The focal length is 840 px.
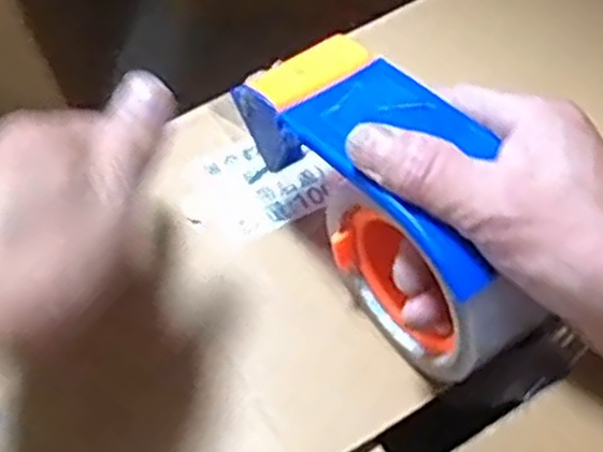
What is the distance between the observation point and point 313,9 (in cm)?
93.8

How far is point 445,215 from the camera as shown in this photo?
0.999ft

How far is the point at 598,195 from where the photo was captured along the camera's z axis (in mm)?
295

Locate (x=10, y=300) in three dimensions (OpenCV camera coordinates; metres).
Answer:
(-0.086, 0.022, 0.266)

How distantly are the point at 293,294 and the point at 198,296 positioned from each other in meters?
0.045

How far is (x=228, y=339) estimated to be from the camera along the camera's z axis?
0.398 m

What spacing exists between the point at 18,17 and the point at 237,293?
0.480m

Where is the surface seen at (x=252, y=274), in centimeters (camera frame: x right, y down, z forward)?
(-2.3, 2.3, 41.1)

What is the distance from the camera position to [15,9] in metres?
0.759

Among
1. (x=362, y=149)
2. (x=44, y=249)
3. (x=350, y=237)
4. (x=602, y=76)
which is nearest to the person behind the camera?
(x=44, y=249)

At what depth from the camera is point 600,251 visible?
11.29 inches

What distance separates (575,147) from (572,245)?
0.136 feet

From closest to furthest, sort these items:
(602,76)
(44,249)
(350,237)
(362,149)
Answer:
1. (44,249)
2. (362,149)
3. (350,237)
4. (602,76)

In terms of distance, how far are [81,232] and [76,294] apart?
0.021 m

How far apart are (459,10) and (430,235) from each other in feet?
0.798

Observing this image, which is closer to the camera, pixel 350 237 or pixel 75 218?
pixel 75 218

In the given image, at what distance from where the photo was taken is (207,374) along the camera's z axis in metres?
0.393

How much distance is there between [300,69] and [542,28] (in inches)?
8.13

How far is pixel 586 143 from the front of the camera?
0.309 m

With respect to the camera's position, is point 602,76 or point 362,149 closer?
point 362,149

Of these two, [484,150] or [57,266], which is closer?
[57,266]

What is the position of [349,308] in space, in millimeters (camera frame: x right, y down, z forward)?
(24, 39, 403)

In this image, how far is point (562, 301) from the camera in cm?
29.8
